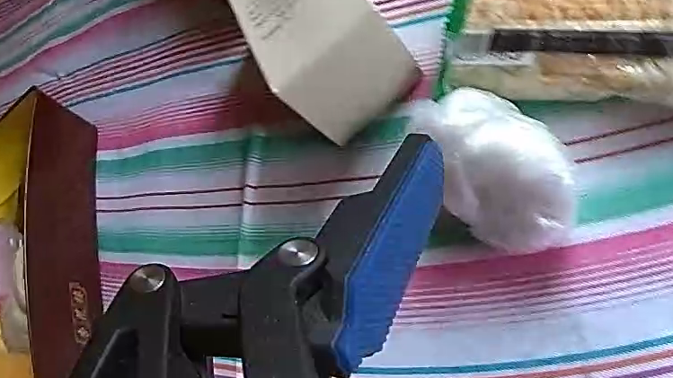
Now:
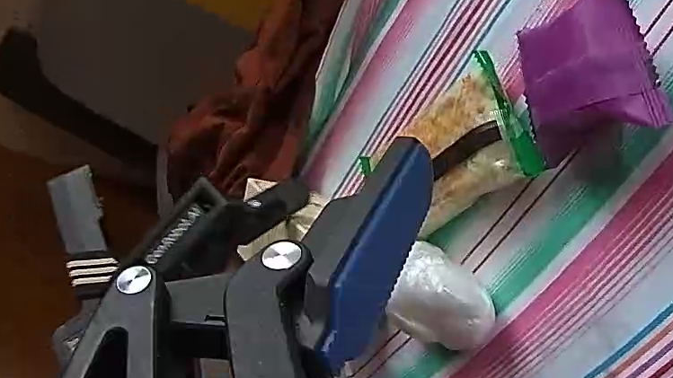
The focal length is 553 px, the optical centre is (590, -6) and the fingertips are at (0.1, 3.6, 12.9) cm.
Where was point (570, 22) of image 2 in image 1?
out of view
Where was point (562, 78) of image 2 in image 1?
out of view
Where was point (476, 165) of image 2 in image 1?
[659, 70]
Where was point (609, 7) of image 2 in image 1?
out of view
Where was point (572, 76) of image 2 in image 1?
out of view
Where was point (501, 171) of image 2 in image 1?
out of view
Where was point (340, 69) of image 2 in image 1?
out of view
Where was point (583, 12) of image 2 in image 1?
out of view
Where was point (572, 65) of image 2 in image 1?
out of view
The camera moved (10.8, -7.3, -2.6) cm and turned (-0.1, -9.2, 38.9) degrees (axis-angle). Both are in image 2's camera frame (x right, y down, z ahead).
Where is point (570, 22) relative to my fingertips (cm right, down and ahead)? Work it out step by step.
Same point in image 1: out of view, so can't triangulate
Depth ≈ 18.8 cm
Right of the camera = (x - centre x) * depth / focal length = (570 - 590) * 18.8 / 553 = -0.7 cm
Down from the camera = (y - centre y) * depth / focal length = (22 - (-6)) * 18.8 / 553 = 1.0 cm
Offset = (right, down, depth) - fingertips = (-0.7, 1.0, 18.8) - (0.1, 3.6, 12.9) = (-0.8, -2.6, 5.9) cm
Between the fingers? no
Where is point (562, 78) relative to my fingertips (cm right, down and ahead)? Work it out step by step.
Same point in image 1: out of view, so can't triangulate
Depth ≈ 18.3 cm
Right of the camera = (x - centre x) * depth / focal length = (562 - 590) * 18.3 / 553 = -0.9 cm
Down from the camera = (y - centre y) * depth / focal length = (78 - (-6)) * 18.3 / 553 = 2.8 cm
Offset = (right, down, depth) - fingertips = (-0.9, 2.8, 18.3) - (0.1, 3.6, 12.9) = (-1.0, -0.8, 5.4) cm
Between the fingers? no
